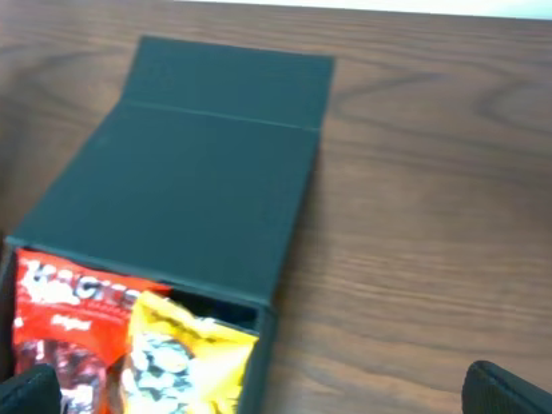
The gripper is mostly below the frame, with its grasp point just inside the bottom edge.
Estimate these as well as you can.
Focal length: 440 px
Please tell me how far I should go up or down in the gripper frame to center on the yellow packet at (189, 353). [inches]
In the tool frame, the vertical correction needed to align with the yellow packet at (189, 353) is 4 inches down.

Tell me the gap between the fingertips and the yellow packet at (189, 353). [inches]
The yellow packet at (189, 353) lies roughly 8 inches from the fingertips.

